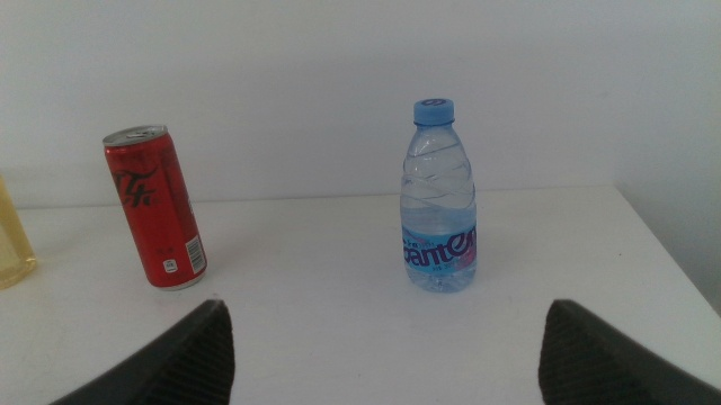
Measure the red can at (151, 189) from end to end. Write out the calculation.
True size ≈ 15.4 cm
Endpoints: (132, 128), (182, 287)
Apparent size = √((182 - 132)² + (287 - 128)²) = 167 px
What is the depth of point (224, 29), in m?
0.590
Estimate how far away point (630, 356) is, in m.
0.088
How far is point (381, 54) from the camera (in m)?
0.578
